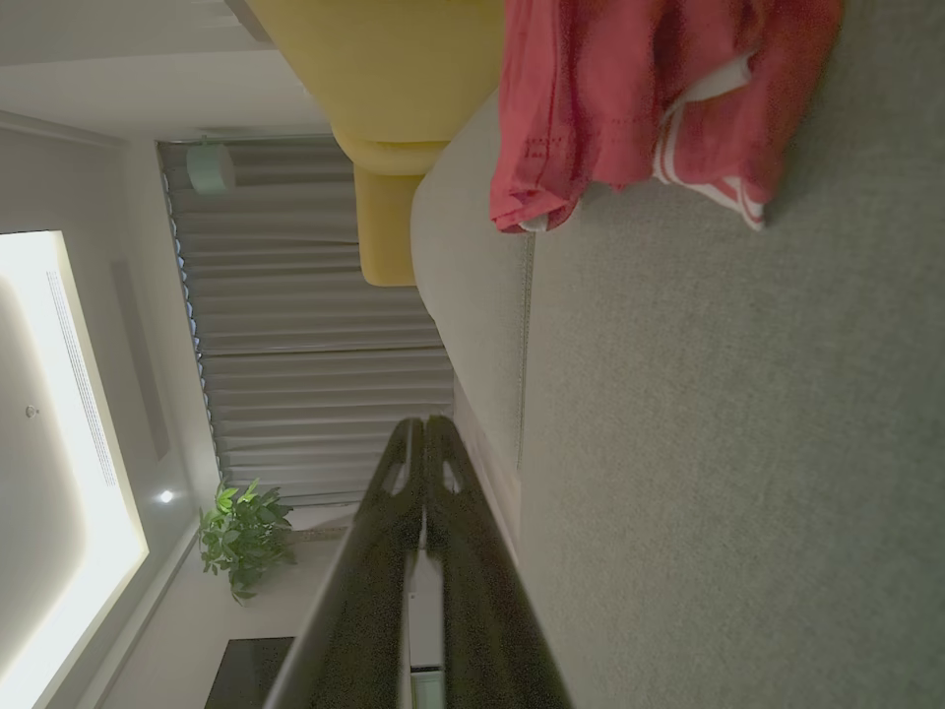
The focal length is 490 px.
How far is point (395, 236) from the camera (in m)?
2.748
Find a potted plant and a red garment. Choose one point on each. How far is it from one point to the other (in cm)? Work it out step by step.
Potted plant: at (246, 525), depth ≈ 338.4 cm
Red garment: at (618, 116), depth ≈ 14.0 cm
Difference in the image plane ≈ 160.8 cm
Depth difference = 338.4 - 14.0 = 324.4 cm
Total distance = √(difference in the image plane² + depth difference²) = √(160.8² + 324.4²) = 362.1 cm
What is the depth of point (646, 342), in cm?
20.9
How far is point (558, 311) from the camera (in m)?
0.315
